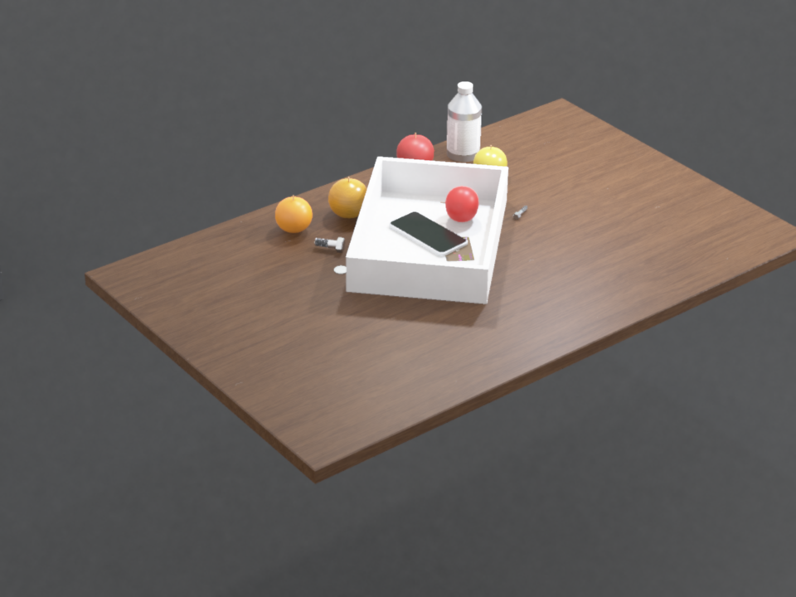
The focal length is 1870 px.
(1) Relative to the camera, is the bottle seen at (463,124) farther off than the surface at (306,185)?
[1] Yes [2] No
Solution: 2
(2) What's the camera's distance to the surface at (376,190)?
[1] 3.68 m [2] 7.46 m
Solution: 1
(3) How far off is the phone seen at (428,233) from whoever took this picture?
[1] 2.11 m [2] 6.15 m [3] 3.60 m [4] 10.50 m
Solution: 3
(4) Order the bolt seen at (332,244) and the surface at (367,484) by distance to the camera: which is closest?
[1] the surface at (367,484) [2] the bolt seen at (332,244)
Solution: 2
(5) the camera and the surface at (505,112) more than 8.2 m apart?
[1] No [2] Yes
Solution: 1
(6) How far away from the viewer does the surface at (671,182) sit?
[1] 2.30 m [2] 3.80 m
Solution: 2
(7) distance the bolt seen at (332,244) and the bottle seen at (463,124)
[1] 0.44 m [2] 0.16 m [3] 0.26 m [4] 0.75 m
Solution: 1
